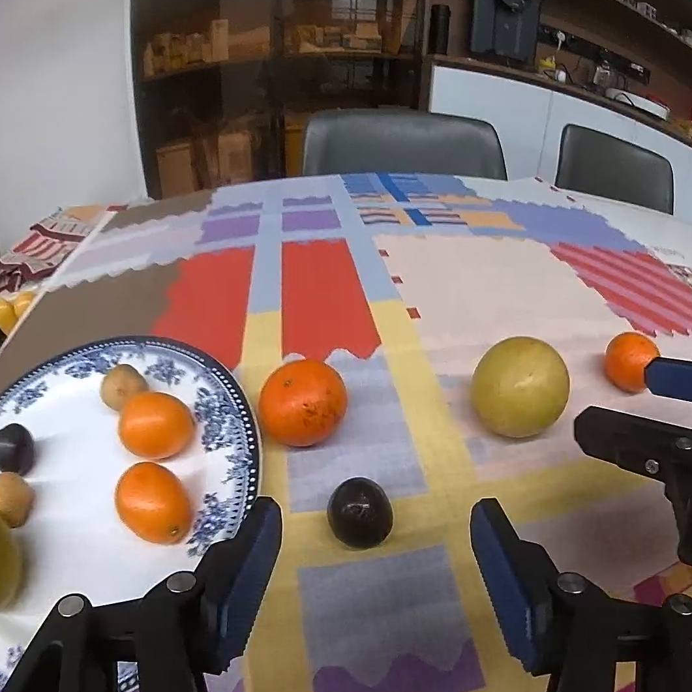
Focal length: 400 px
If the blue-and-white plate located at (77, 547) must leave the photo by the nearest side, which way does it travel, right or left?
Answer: Left
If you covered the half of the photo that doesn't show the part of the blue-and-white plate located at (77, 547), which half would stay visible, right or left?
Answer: Left
